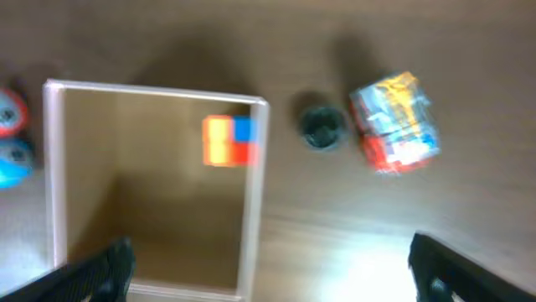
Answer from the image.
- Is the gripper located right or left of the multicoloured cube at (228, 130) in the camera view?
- right
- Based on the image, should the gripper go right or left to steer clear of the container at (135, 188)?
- right
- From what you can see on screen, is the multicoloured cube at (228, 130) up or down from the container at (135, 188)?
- up
